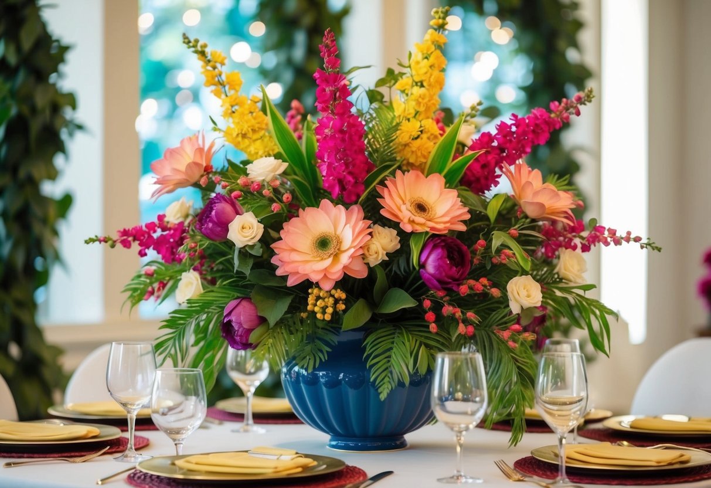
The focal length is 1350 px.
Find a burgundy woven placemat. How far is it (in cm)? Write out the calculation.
Location: (255, 416)
Edge pixels: (207, 414), (303, 423)
Size in pixels = √((303 - 207)² + (423 - 414)²) = 96 px
True size ≈ 18.5 cm
Distance = focal length × true size / size in pixels = 1350 × 18.5 / 96 = 260.2 cm
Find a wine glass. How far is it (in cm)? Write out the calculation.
Location: (130, 385)
Edge pixels: (130, 342), (132, 461)
Size in pixels = √((132 - 130)² + (461 - 342)²) = 119 px
True size ≈ 18.5 cm
Distance = focal length × true size / size in pixels = 1350 × 18.5 / 119 = 209.9 cm
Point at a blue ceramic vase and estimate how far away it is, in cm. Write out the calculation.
Location: (356, 400)
Edge pixels: (281, 375), (425, 423)
Size in pixels = √((425 - 281)² + (423 - 375)²) = 152 px
True size ≈ 24.2 cm
Distance = focal length × true size / size in pixels = 1350 × 24.2 / 152 = 214.9 cm
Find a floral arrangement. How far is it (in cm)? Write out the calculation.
Location: (369, 230)
Edge pixels: (92, 238), (655, 247)
Size in pixels = √((655 - 92)² + (247 - 238)²) = 563 px
True size ≈ 90.1 cm
Distance = focal length × true size / size in pixels = 1350 × 90.1 / 563 = 216.0 cm
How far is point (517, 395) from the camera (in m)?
2.074
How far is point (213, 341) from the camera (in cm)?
219.8
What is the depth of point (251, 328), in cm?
208.8
